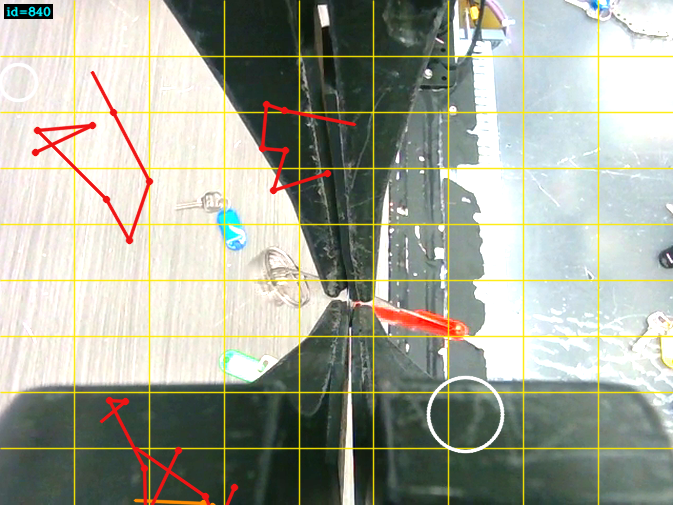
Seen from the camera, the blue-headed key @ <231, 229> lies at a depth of fifty centimetres.
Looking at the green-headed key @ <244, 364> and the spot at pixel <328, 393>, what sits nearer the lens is the spot at pixel <328, 393>.
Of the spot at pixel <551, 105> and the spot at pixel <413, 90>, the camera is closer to the spot at pixel <413, 90>.
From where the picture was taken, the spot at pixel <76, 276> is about forty-nine centimetres away.
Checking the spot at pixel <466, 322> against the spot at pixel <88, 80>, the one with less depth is the spot at pixel <466, 322>.
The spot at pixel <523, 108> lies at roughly fifty-four centimetres from the camera.
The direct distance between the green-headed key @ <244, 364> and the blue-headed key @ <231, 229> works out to fifteen centimetres.
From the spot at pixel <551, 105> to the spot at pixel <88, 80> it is fifty-six centimetres.
